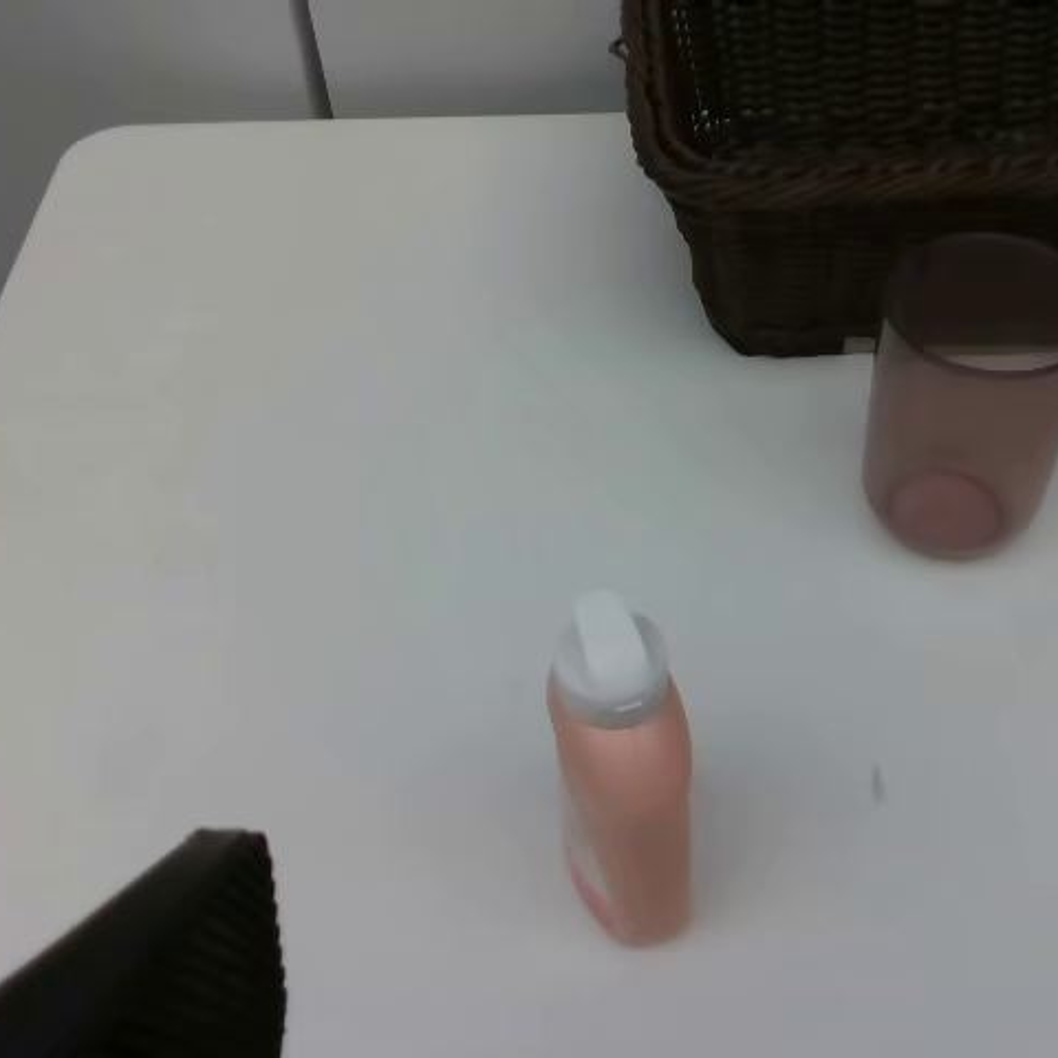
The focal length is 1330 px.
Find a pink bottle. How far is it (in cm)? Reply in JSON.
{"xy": [624, 781], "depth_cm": 31.9}
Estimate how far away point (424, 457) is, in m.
0.509
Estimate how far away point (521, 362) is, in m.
0.542
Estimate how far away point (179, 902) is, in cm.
10.2
